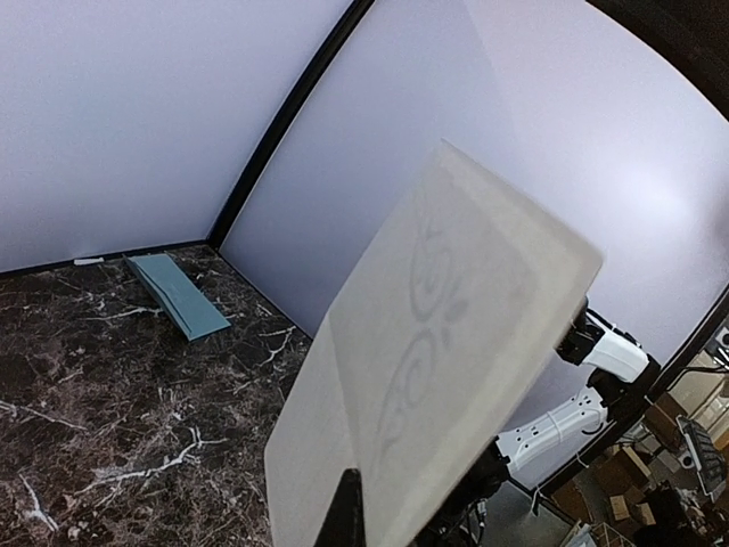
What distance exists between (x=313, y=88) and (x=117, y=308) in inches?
24.35

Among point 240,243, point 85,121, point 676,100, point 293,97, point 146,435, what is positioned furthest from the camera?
point 240,243

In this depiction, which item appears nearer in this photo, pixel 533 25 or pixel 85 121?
pixel 85 121

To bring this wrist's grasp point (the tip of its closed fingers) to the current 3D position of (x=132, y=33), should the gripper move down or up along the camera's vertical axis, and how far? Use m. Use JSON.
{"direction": "up", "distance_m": 0.389}

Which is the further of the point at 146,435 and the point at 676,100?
the point at 676,100

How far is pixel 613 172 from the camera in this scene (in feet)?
2.05

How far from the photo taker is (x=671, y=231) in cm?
59.4

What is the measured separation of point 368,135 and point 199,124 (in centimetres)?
34.6

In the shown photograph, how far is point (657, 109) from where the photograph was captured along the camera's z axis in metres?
0.56

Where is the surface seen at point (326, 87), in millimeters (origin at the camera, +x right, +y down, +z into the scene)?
(-64, -421, 807)

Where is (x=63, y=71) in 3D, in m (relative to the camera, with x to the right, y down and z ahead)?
(-0.377, -0.263, 0.358)

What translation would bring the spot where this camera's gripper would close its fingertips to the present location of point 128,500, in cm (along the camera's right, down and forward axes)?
(-25.0, 19.2, 23.6)

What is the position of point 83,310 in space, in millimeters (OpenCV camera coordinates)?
(-413, 54, 495)

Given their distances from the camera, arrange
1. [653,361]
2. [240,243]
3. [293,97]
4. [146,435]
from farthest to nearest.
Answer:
[240,243] → [293,97] → [653,361] → [146,435]

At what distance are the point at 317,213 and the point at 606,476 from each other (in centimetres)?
366.7

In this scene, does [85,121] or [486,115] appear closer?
[85,121]

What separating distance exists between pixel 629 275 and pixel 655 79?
0.41 metres

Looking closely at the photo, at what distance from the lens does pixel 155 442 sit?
0.41 m

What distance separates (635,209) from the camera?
619mm

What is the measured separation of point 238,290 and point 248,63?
46.4 centimetres

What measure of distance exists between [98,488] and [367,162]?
0.74 meters

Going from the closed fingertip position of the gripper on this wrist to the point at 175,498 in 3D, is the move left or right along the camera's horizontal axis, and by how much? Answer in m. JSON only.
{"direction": "left", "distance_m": 0.209}

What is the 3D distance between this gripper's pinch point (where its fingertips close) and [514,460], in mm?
559

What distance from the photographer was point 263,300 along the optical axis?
84.2 centimetres

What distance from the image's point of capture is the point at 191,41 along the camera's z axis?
0.51m

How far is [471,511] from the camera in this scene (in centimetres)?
61.3

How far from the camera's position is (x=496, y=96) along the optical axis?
684mm
